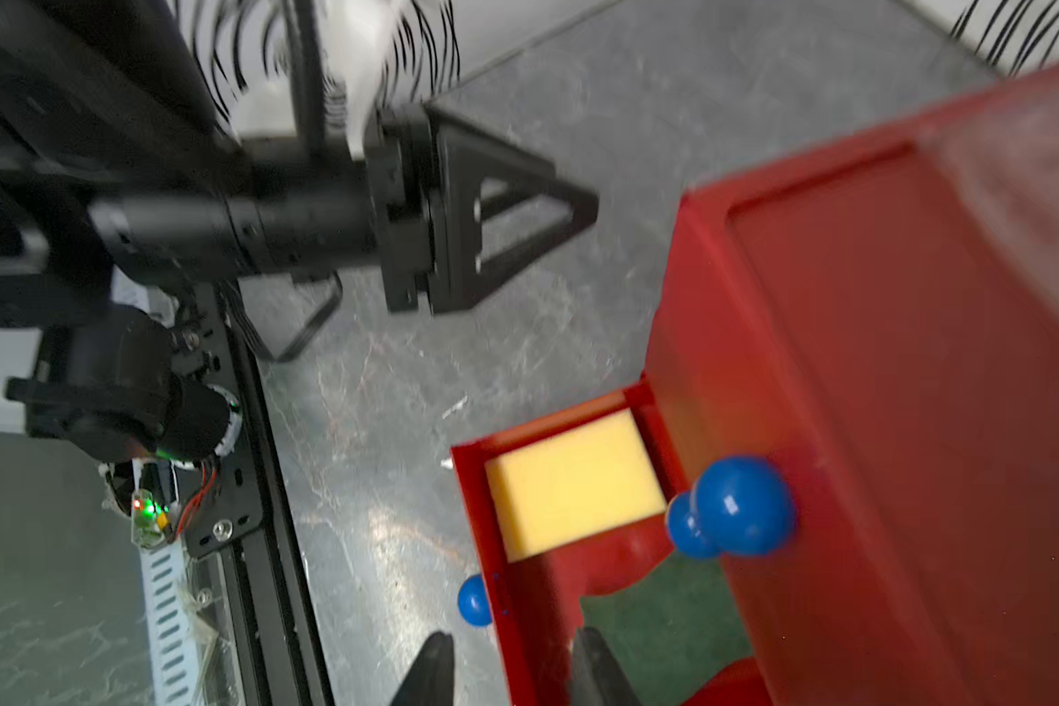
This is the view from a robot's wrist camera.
Question: A slot cut to match the width of the yellow sponge is used for the blue knob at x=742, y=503. Is the slot too narrow or too wide for it?
Answer: Too wide.

Question: If you ran a tape measure from the lens to each object, which of the yellow sponge or the blue knob would give the larger reading?
Answer: The yellow sponge.

Question: If the image were flipped only top to bottom, which side of the blue knob would the yellow sponge be on, right or left?
Answer: Left.

Question: Someone told to hand over the left one of the yellow sponge and the blue knob, as seen in this photo, gives the yellow sponge. Was that wrong?
Answer: No.

Question: In a smallest-to-largest lineup, would putting the blue knob before the yellow sponge be a mistake?
Answer: No.

